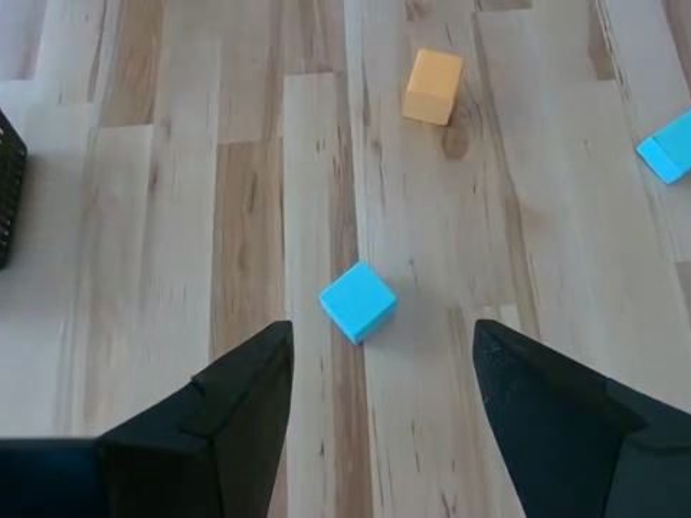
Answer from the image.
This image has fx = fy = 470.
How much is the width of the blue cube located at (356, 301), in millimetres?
33 mm or so.

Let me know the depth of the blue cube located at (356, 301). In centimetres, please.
Roughly 24.2 cm from the viewpoint.

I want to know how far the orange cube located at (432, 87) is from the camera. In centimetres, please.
That's 27.5 cm.

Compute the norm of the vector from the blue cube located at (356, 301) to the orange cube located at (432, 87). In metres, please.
That's roughly 0.136 m.

